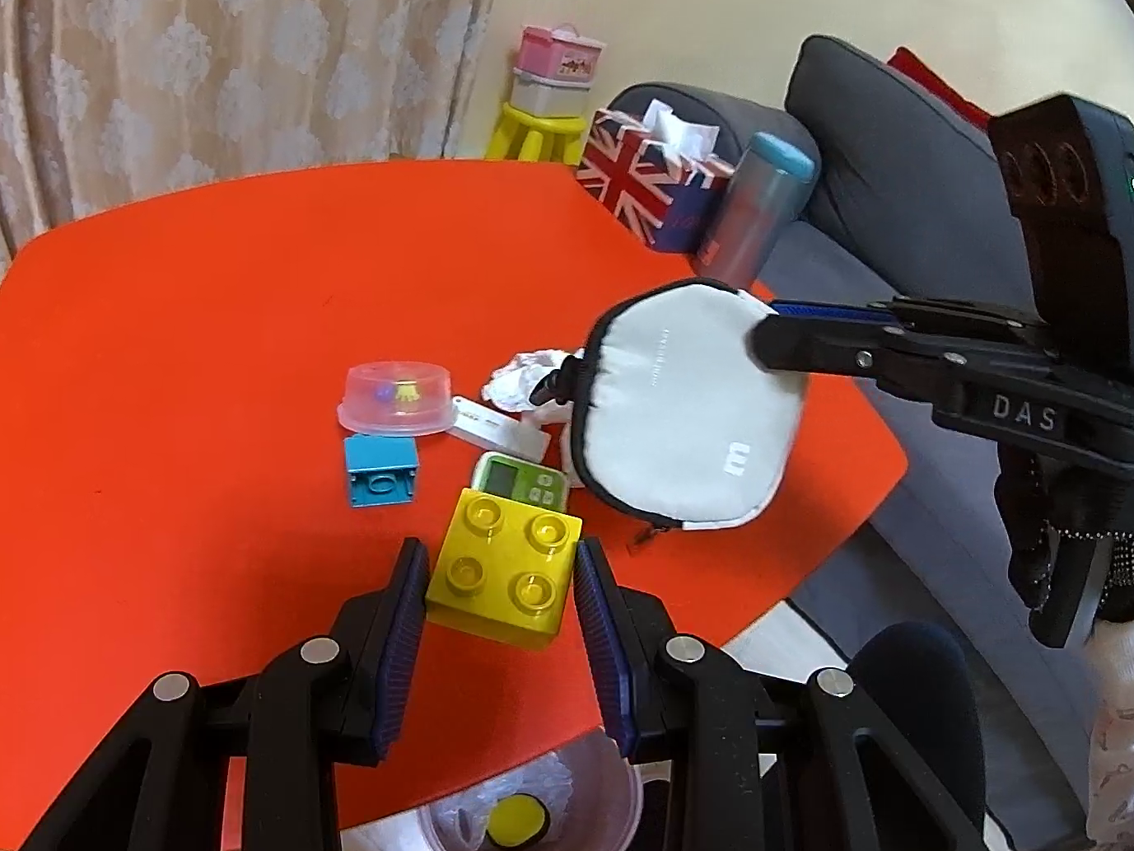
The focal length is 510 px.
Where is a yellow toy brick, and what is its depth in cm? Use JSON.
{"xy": [505, 579], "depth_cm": 11.3}
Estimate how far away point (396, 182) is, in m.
0.455
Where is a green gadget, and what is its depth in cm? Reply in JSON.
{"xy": [521, 483], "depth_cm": 25.3}
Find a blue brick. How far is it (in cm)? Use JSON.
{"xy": [381, 480], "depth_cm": 23.2}
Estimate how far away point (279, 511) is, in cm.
22.2
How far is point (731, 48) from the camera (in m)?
1.047
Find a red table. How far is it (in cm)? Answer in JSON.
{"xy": [167, 367], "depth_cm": 25.8}
